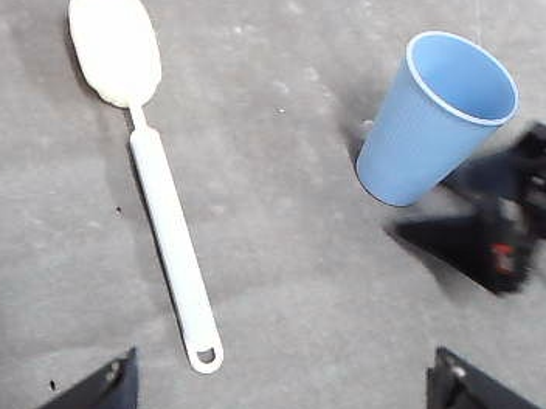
1. Sideways move to line up with the cup brush at <151, 169>, please. No need to be exact.
left: 3 inches
2. if the hand moves 24 inches straight ahead, does it still fall short of the cup brush at <151, 169>
Answer yes or no.
no
